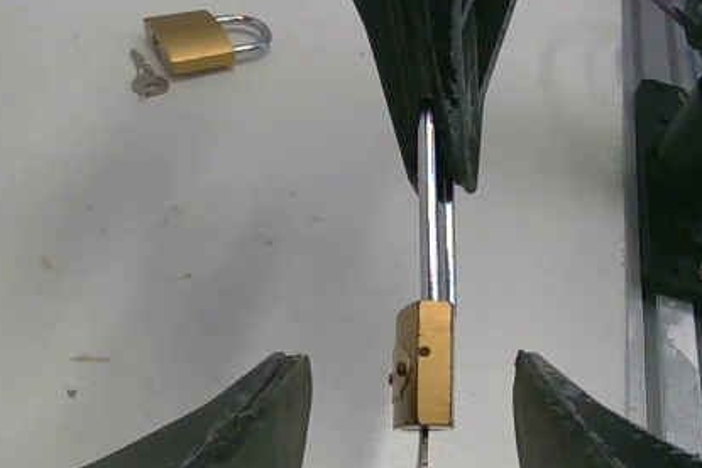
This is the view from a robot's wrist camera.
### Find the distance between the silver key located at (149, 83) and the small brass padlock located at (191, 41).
roughly 3.6 cm

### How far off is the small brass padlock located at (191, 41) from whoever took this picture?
roughly 38.9 cm

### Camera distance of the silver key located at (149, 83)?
roughly 38.1 cm

